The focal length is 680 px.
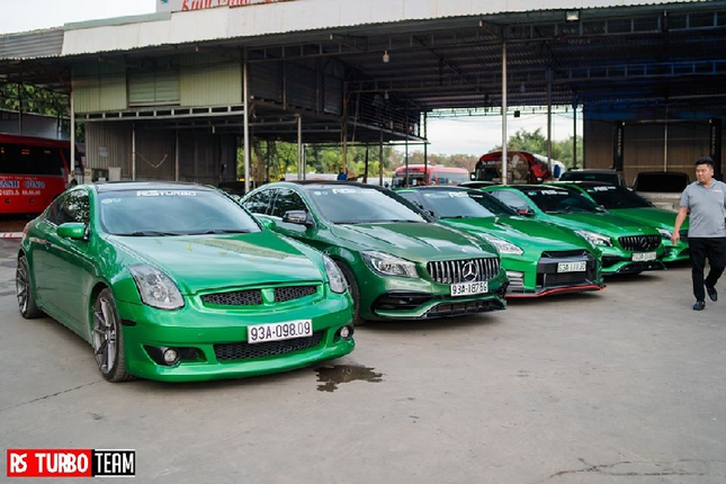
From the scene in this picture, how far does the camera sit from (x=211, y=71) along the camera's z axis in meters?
20.7

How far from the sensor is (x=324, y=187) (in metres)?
7.78

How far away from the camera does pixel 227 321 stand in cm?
434

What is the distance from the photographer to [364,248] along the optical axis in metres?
6.44

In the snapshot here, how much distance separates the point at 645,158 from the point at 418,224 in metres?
27.3

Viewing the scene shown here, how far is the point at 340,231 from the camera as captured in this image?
6844 mm

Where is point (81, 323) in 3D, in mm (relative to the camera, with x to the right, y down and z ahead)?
(-2172, 630, 5266)

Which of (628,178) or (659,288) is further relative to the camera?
(628,178)

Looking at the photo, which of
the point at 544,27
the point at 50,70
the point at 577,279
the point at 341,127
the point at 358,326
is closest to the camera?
the point at 358,326

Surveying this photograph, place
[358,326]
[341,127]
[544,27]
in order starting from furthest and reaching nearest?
[341,127] → [544,27] → [358,326]

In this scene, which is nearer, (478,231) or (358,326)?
(358,326)

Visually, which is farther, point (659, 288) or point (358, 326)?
point (659, 288)

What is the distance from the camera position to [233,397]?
441 centimetres

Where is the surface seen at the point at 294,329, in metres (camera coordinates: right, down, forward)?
(-0.46, 0.58, 4.55)

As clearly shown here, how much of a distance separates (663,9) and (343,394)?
13.1 metres

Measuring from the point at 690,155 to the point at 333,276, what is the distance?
29918 mm

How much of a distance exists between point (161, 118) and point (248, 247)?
59.9 feet

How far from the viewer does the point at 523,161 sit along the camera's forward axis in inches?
1176

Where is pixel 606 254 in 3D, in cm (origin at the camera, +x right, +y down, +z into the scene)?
(334, 18, 938)

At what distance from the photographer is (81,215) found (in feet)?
19.1

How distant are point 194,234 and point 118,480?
2613mm

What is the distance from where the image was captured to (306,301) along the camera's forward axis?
15.6 ft

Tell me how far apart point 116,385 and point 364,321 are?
2.71 metres
